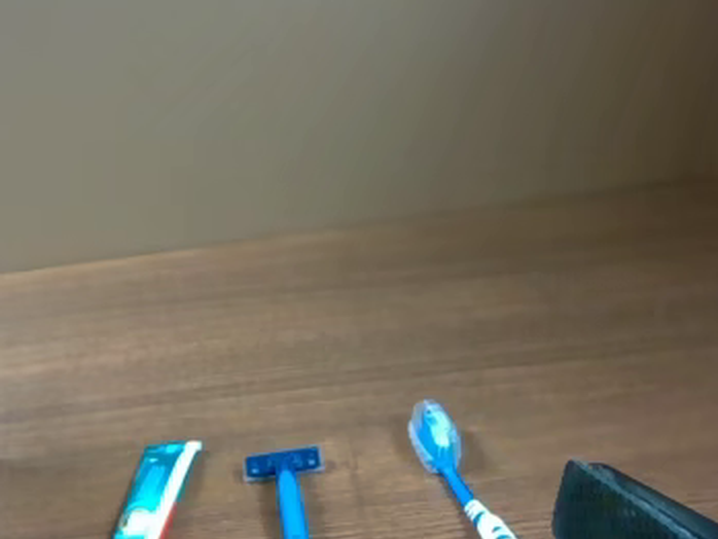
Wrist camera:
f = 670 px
nearer of the spot at pixel x=474, y=509 and the spot at pixel x=474, y=389 ... spot at pixel x=474, y=509
the spot at pixel x=237, y=93 distance from viewpoint (m) ... 0.552
the spot at pixel x=575, y=418 distance from lens (m) ... 0.395
sensor-to-spot at pixel x=258, y=398 distance (m) ... 0.414
the spot at pixel x=435, y=33 range from camera (m) ... 0.568
the spot at pixel x=474, y=509 / the spot at pixel x=463, y=126 distance (m) ... 0.376
direct distance the spot at pixel x=575, y=418–the spot at pixel x=237, y=93 (m) ... 0.356
